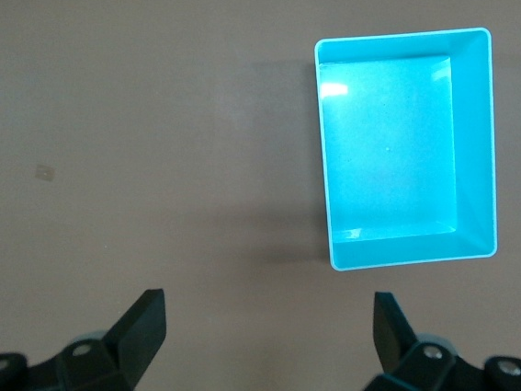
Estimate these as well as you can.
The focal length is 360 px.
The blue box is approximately 252 mm in width.
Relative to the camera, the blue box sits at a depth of 587 mm.
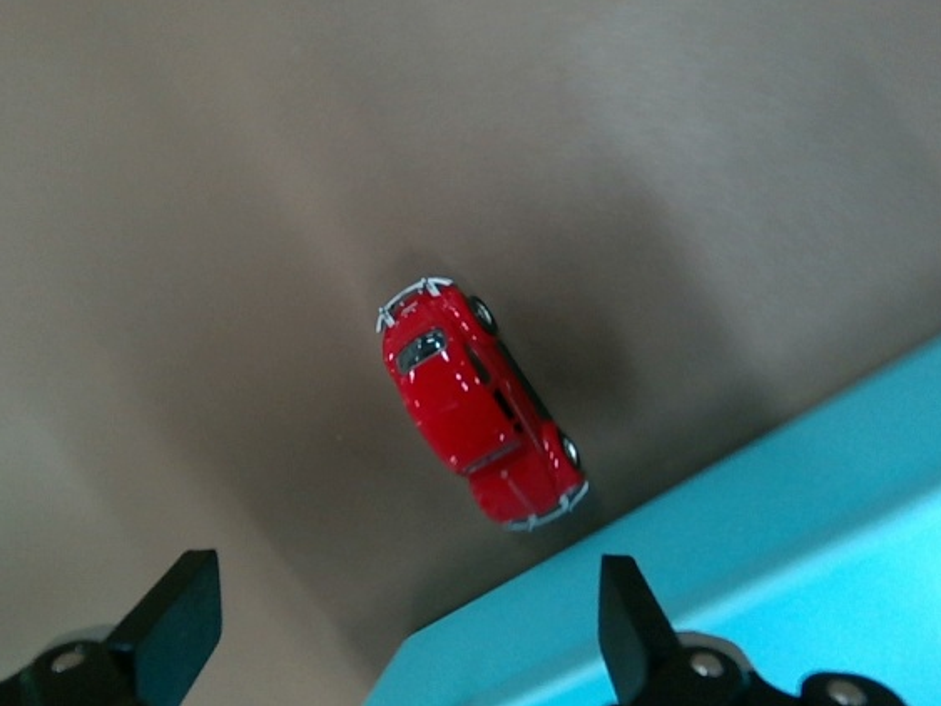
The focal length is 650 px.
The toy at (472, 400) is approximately 49 mm in width.
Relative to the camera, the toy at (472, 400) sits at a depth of 251 mm.
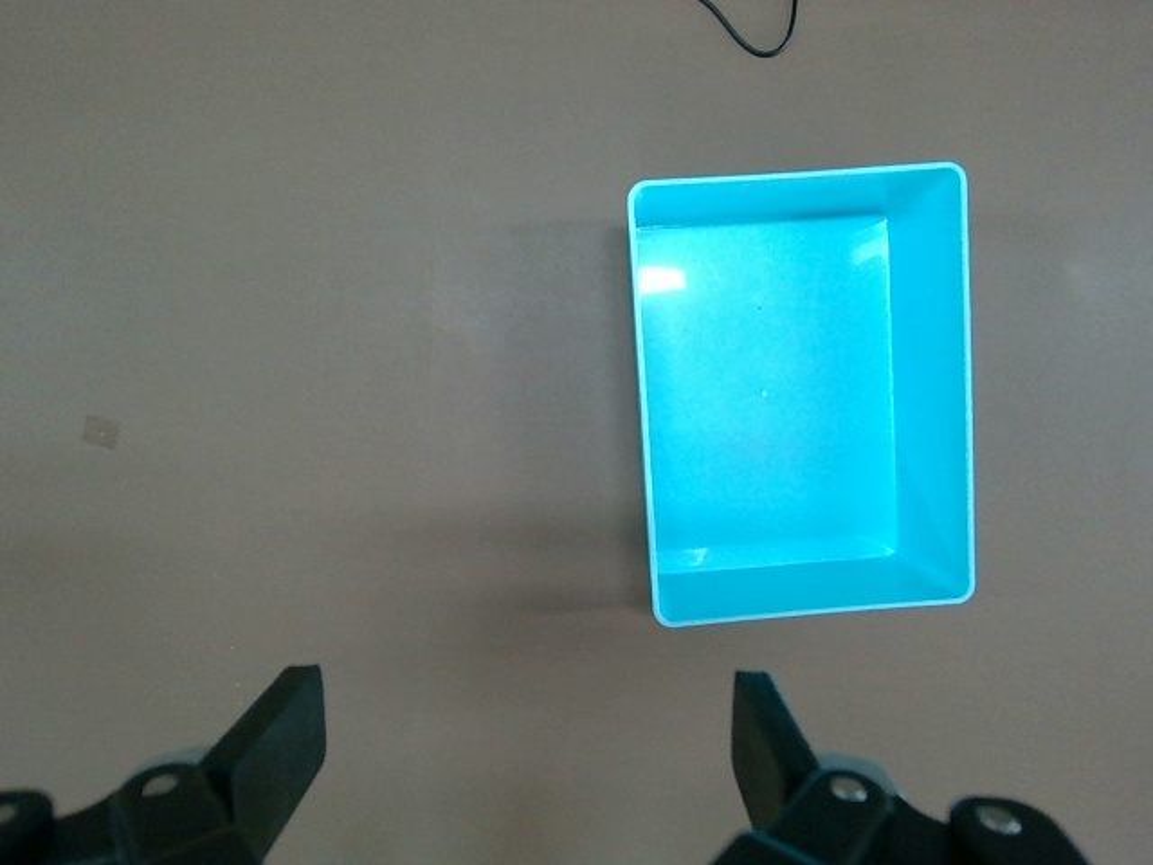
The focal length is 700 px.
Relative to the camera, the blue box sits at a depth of 594 mm.
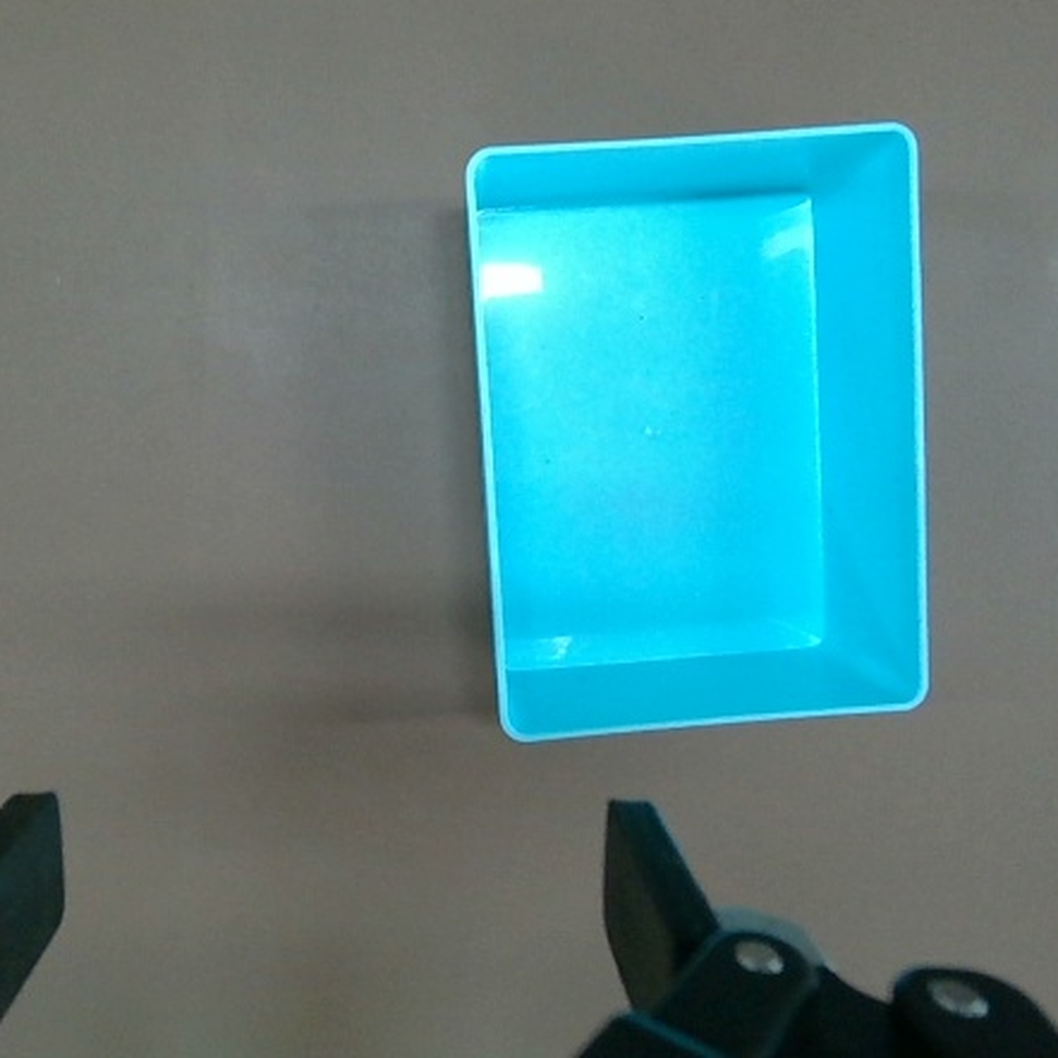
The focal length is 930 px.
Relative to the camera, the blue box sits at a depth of 593 mm.
